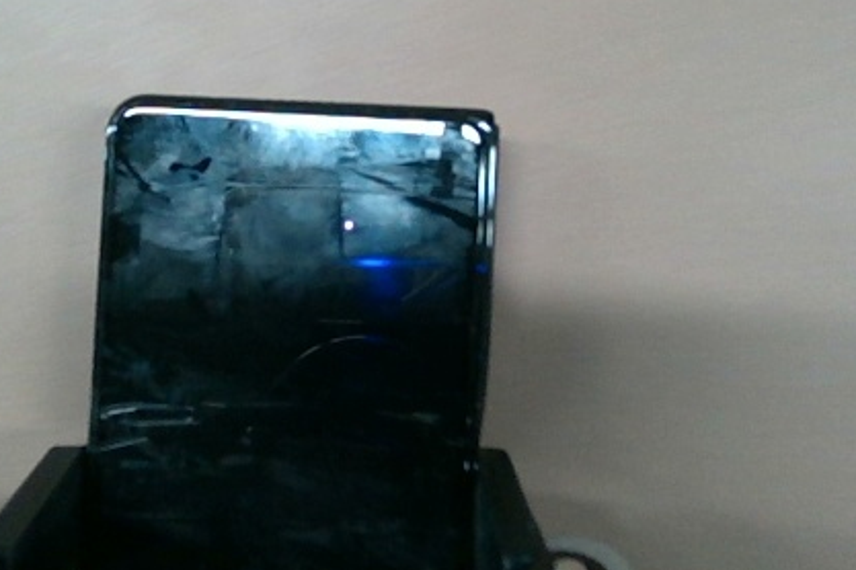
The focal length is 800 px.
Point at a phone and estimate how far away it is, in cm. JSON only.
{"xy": [300, 247], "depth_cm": 14.0}
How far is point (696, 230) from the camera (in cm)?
15.9
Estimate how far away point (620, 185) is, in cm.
15.9
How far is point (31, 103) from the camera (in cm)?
16.1
